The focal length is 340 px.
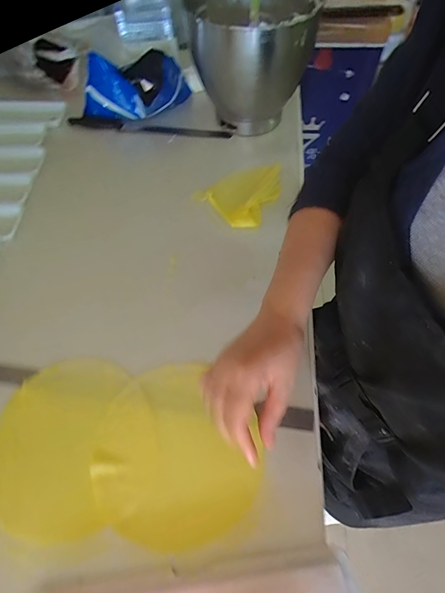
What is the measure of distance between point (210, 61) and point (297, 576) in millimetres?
832

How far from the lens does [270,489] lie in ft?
1.304

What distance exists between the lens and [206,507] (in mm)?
388

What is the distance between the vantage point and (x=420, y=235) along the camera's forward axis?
0.232 metres

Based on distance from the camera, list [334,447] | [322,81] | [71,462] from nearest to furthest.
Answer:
[71,462], [334,447], [322,81]

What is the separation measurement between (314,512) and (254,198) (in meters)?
0.490

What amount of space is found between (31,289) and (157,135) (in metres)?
0.406

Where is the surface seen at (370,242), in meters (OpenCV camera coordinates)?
(0.115, -0.042, 0.261)

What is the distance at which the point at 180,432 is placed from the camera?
422 mm

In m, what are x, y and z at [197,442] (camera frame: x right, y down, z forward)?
(-0.031, 0.181, 0.420)

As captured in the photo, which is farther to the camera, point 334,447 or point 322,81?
point 322,81

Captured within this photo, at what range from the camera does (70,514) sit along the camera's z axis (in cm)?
38.8

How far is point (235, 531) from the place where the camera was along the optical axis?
37.2 centimetres

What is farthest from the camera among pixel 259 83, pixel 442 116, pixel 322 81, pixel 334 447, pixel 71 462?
pixel 322 81

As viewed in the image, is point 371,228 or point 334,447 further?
point 334,447

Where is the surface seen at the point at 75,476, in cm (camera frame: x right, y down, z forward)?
(-17.7, 21.7, 40.6)

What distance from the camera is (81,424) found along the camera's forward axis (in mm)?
424

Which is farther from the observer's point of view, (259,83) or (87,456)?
(259,83)

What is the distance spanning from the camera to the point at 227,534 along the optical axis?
371mm

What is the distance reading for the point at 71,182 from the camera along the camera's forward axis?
29.14 inches

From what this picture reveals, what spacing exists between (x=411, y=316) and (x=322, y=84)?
1311 millimetres

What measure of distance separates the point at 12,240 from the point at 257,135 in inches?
20.95

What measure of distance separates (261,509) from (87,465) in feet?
0.698
